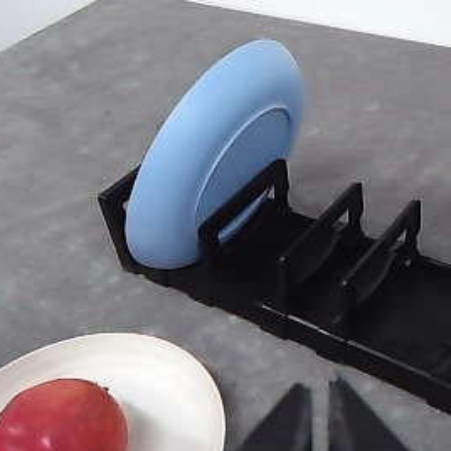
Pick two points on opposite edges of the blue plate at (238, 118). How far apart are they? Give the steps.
Physical size ≈ 18.6 cm
Edges: (128, 247), (294, 59)
Apparent size = √((294 - 128)² + (247 - 59)²) = 251 px
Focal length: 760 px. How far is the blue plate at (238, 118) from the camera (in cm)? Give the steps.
Distance = focal length × physical size / apparent size = 760 × 18.6 / 251 = 56.3 cm
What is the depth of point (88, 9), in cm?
112.0
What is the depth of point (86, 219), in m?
0.72
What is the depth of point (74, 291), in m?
0.64
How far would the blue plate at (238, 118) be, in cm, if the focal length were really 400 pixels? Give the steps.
Distance = focal length × physical size / apparent size = 400 × 18.6 / 251 = 29.6 cm
